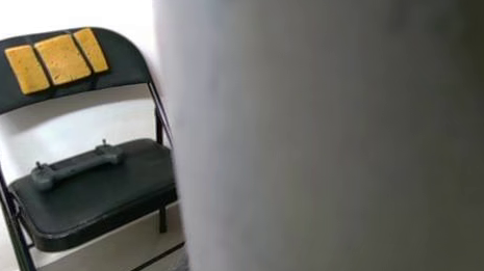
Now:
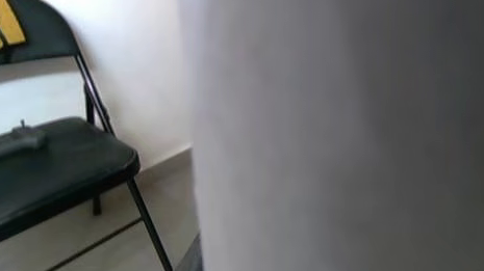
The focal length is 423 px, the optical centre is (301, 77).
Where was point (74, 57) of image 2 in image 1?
[147, 84]
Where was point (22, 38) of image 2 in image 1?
[105, 68]
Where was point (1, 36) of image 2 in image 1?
[89, 66]
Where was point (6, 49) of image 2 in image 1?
[93, 76]
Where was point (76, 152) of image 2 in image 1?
[149, 166]
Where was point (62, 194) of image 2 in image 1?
[138, 202]
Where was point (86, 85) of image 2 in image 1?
[157, 109]
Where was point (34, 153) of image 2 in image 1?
[114, 167]
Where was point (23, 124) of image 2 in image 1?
[105, 142]
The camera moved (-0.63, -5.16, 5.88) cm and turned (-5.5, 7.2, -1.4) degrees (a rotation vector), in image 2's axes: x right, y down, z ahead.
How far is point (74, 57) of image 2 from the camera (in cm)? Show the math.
In image 1: (147, 84)
Lens distortion: small
Without the rotation = (147, 84) rotated by (5.5, -7.2, 1.4) degrees = (83, 38)
Shift in y = 38 - 57 = -19 px
Pixels from centre = 38 - 77 = -39 px
Depth = (focal length * move down - pixels from centre * move ahead) / shift = (423 * (-5.16) - (-39) * 5.88) / (-19) = (-2182.68 - (-229.32)) / (-19) = -1953.36 / (-19) = 102.8 cm
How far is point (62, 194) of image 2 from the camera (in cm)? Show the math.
In image 1: (138, 202)
Lens distortion: small
Without the rotation = (138, 202) rotated by (5.5, -7.2, 1.4) degrees = (76, 160)
Shift in y = 160 - 194 = -34 px
Pixels from centre = 160 - 77 = 83 px
Depth = (focal length * move down - pixels from centre * move ahead) / shift = (423 * (-5.16) - 83 * 5.88) / (-34) = (-2182.68 - 488.04) / (-34) = -2670.72 / (-34) = 78.6 cm
